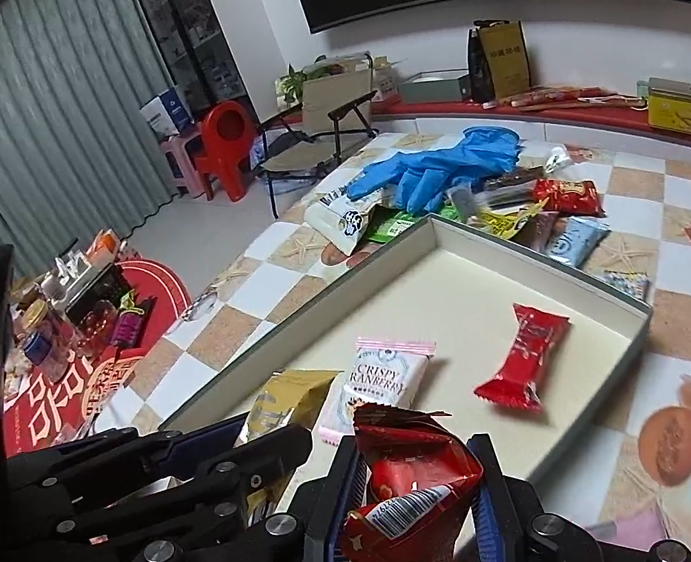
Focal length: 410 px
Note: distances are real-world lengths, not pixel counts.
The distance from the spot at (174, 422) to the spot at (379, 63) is 177.1 cm.
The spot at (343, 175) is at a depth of 54.3 cm.
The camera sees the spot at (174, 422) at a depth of 27.0 cm.
